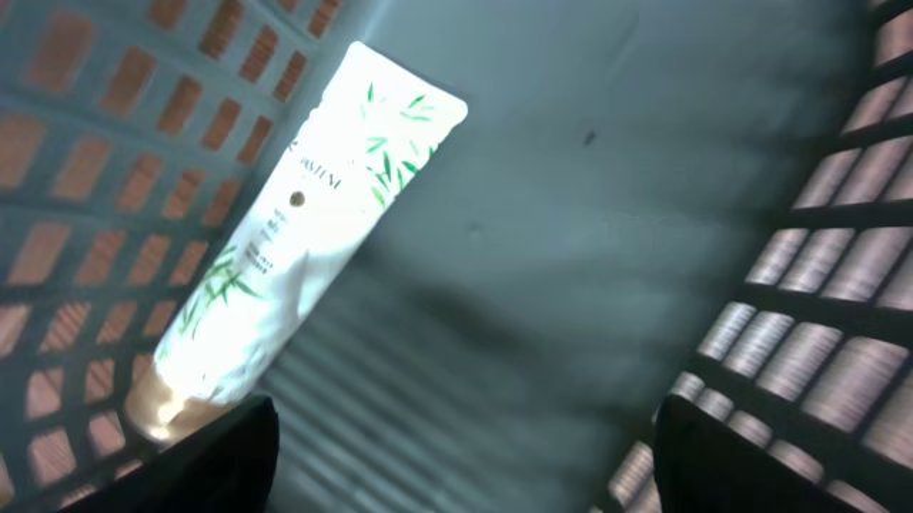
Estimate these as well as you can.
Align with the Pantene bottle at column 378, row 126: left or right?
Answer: Hmm, left.
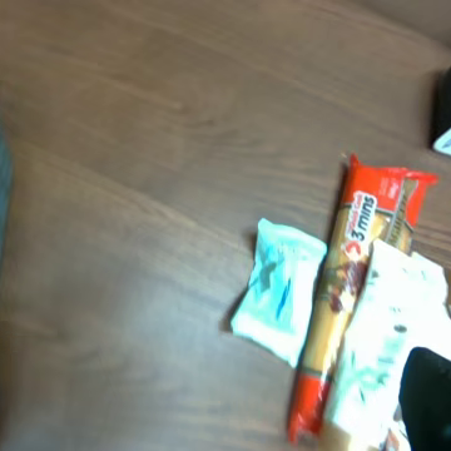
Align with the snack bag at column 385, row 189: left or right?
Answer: Hmm, right.
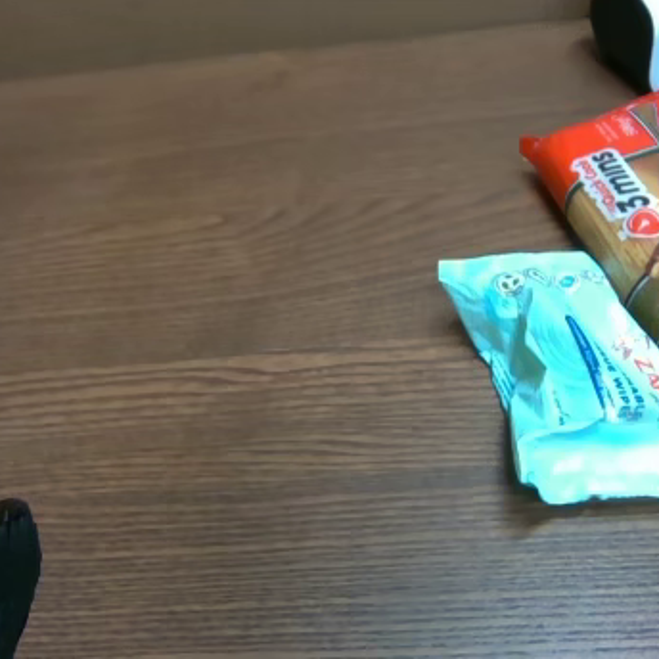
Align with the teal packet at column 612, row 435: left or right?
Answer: Hmm, right.
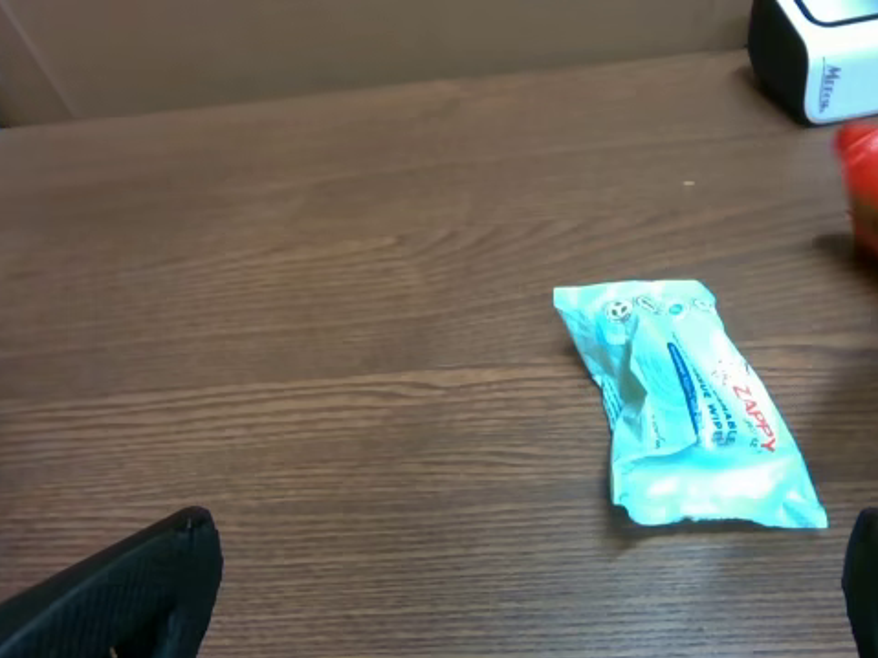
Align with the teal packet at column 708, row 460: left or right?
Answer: Hmm, right.
